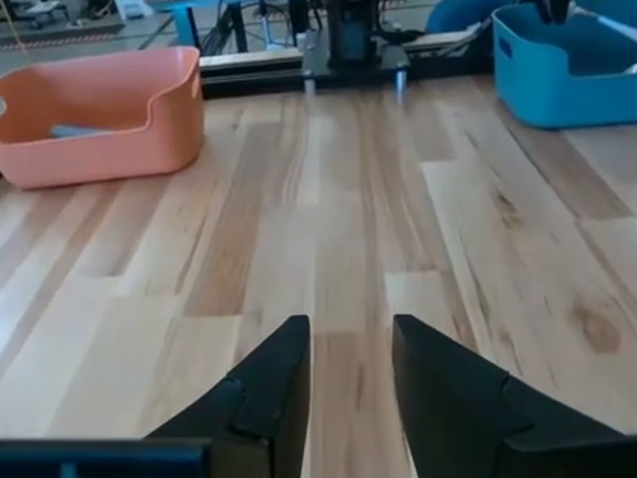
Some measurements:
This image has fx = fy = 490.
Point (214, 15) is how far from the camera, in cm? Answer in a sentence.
From the lens, point (214, 15) is about 179.0 centimeters away.
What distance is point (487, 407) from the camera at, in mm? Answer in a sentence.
Point (487, 407) is at a depth of 65 millimeters.
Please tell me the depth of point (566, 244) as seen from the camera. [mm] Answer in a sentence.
Point (566, 244) appears at a camera distance of 319 millimeters.
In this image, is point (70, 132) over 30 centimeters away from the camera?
yes
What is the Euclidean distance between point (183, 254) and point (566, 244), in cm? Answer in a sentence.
The actual distance between point (183, 254) and point (566, 244) is close to 25.9 centimeters.
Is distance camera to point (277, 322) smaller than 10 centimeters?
no
